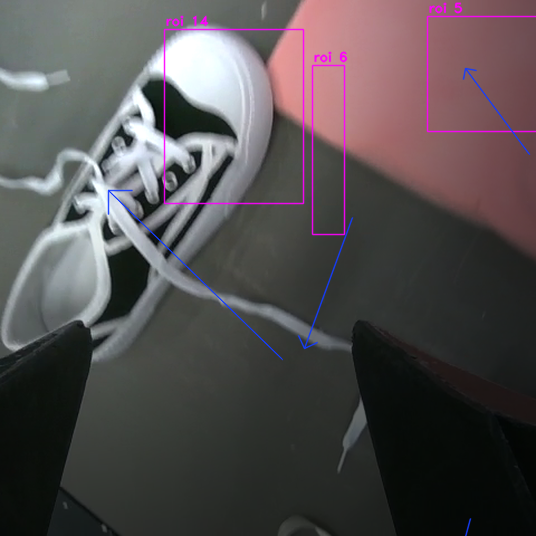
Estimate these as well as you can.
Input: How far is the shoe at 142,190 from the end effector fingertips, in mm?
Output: 147
